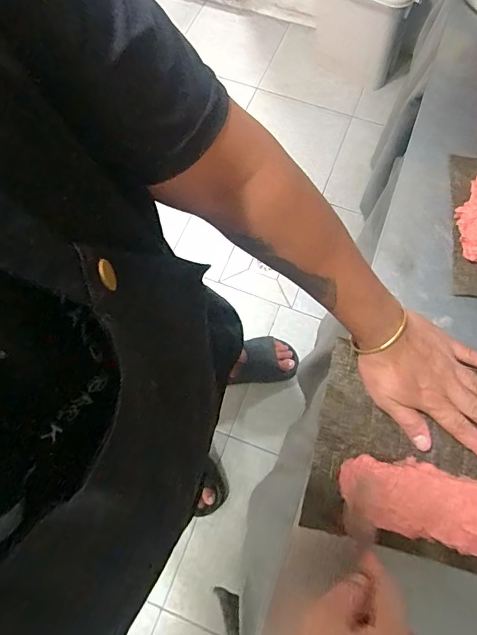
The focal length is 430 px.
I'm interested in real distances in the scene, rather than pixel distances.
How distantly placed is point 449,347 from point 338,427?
0.481ft

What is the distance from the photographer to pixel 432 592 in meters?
0.439

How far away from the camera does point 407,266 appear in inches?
19.65

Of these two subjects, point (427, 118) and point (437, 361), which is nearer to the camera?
point (437, 361)

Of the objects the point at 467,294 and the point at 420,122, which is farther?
the point at 420,122

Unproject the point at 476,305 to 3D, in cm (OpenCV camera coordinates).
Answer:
(28.5, -1.7, 47.9)

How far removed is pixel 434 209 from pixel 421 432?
27.0 cm

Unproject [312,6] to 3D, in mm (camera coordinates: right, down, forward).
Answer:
(285, -1202, 1422)

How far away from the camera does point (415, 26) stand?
1.196 meters

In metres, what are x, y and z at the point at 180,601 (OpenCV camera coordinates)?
(-0.115, 0.642, 1.192)

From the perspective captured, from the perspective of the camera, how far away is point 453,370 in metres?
0.442

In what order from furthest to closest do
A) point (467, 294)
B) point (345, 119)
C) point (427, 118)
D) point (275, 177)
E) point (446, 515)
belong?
point (345, 119), point (427, 118), point (467, 294), point (446, 515), point (275, 177)

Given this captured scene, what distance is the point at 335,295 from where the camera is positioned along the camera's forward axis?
1.282ft

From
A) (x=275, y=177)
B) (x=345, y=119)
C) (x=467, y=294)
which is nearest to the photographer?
(x=275, y=177)

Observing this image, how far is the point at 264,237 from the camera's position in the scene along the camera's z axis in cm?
34.2

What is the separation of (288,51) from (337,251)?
1563 millimetres

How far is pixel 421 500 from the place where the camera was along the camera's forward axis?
43.3 cm

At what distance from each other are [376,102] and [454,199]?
115.1 cm

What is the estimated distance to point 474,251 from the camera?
1.571 feet

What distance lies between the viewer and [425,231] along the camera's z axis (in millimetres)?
507

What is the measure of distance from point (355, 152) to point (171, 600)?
1354mm

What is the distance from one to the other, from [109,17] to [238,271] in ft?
3.886

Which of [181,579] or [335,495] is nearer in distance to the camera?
[335,495]
